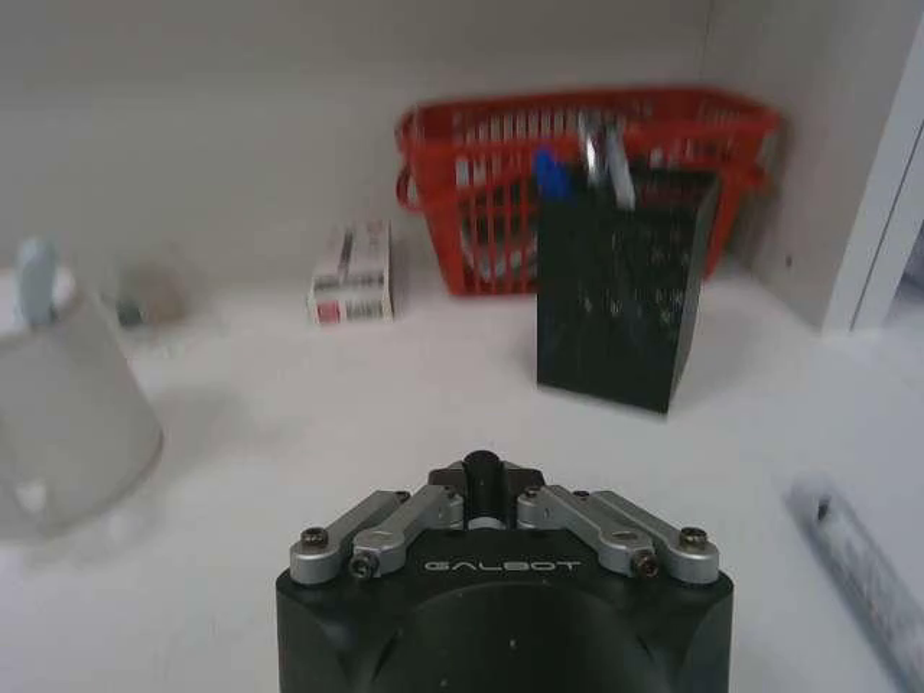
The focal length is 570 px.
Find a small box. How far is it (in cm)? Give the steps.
Pixel: (351, 270)
Edge pixels: (311, 275), (391, 270)
Span in the image = √((391 − 311)² + (275 − 270)²) = 80 px
Real span ≈ 5.9 cm
Depth = focal length × real span / span in the image = 570 × 5.9 / 80 = 42.0 cm
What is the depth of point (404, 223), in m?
0.539
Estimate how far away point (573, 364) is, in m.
0.297
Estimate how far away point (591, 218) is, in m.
0.254
